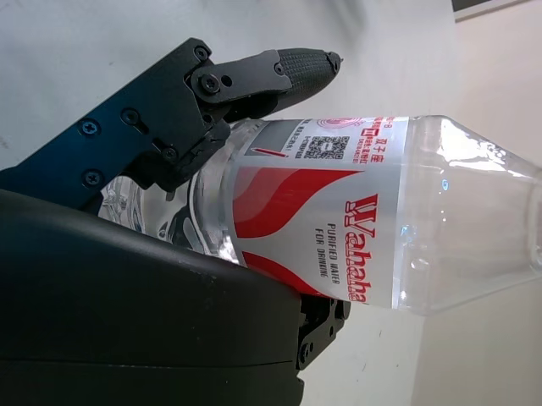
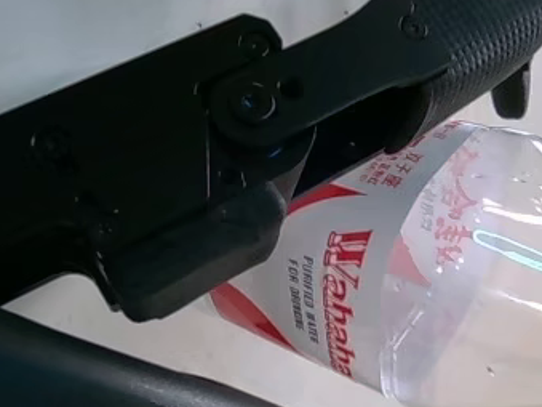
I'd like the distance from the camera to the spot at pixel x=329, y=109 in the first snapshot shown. 34.8 centimetres
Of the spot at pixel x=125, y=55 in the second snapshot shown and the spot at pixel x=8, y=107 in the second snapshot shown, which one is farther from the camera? The spot at pixel x=125, y=55 in the second snapshot shown
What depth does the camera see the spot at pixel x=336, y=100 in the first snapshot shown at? 35.7 centimetres
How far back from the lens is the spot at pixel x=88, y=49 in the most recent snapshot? 18.2 centimetres
